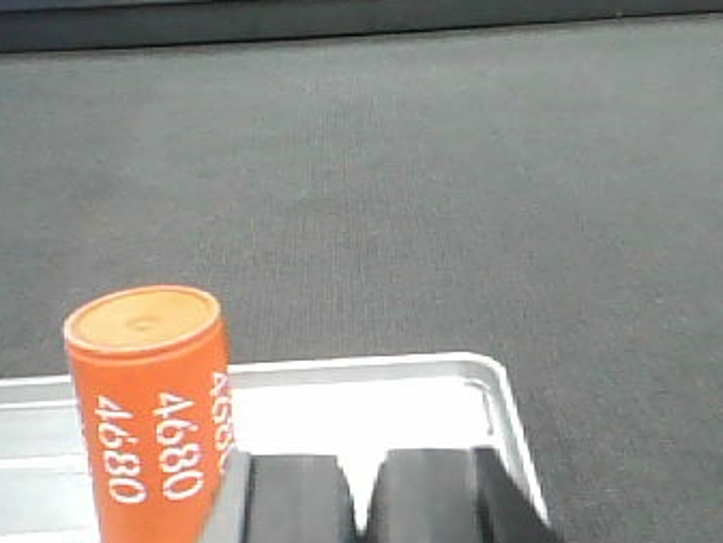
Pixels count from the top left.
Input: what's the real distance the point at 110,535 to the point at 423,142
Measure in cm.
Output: About 44.3 cm.
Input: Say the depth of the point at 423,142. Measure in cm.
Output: 71.8 cm from the camera.
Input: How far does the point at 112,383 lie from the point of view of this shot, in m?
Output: Maybe 0.301 m.
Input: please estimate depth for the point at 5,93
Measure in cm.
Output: I'd estimate 89.6 cm.
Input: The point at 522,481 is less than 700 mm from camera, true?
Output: yep
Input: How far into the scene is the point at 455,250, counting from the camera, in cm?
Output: Its depth is about 55.3 cm.
